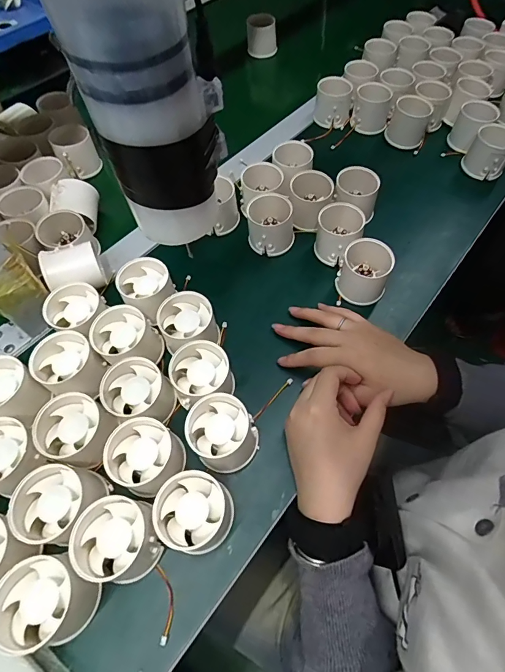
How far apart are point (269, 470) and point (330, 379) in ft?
0.322

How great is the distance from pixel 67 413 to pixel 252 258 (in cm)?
25.3

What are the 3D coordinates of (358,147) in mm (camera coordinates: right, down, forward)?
(157, -279, 549)

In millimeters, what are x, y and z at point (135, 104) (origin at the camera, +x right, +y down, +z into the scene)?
(-51, -102, 168)

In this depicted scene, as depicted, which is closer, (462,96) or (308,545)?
(308,545)

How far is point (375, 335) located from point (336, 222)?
0.154 metres

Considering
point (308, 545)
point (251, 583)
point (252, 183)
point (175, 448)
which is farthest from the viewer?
point (251, 583)

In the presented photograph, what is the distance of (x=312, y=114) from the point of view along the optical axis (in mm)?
574

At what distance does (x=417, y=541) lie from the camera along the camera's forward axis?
32.1cm

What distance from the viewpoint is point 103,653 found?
12.37 inches

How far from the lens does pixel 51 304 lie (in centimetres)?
39.8

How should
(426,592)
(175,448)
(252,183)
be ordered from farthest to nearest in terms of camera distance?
1. (252,183)
2. (175,448)
3. (426,592)

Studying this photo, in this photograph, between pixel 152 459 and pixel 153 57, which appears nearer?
pixel 153 57

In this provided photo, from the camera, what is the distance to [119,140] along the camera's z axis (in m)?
0.186

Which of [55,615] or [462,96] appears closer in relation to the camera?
[55,615]

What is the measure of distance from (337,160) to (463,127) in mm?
177

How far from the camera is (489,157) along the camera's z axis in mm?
472

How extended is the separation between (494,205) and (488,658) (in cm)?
48.3

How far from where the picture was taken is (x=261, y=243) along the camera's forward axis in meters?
0.449

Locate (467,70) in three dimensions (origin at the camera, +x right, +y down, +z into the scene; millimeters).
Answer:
(320, -394, 530)

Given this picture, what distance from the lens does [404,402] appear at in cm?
35.9

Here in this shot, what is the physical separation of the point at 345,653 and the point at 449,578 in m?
0.101

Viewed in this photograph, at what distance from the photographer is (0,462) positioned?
33.8cm
